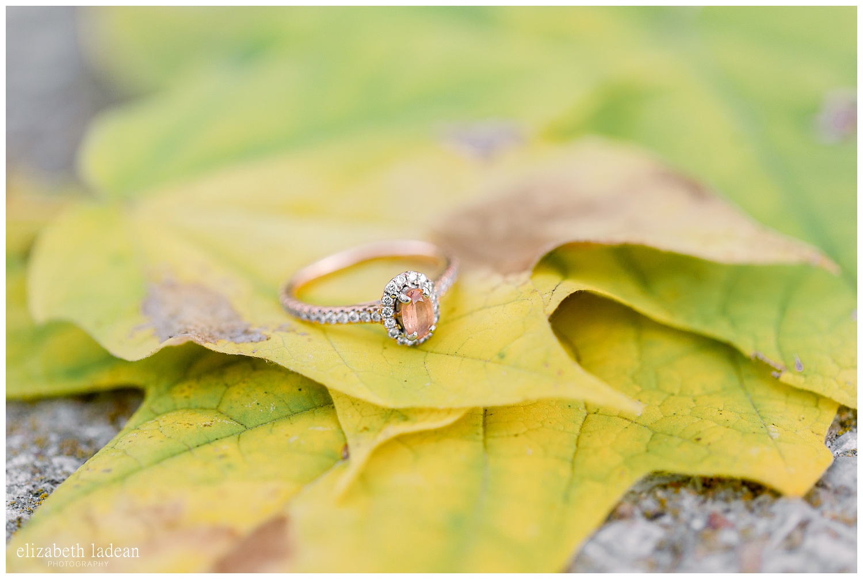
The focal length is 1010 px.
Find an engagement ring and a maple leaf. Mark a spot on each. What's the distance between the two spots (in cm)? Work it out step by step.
Engagement ring: at (397, 297), depth ≈ 11.7 cm
Maple leaf: at (424, 473), depth ≈ 9.8 cm
Offset across the image ≈ 1.7 cm
Depth offset = 11.7 - 9.8 = 1.9 cm
Total distance = sqrt(offset across the image^2 + depth offset^2) = sqrt(1.7^2 + 1.9^2) = 2.5 cm
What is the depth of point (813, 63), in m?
0.16
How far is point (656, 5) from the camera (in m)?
0.17
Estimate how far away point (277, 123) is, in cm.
16.5
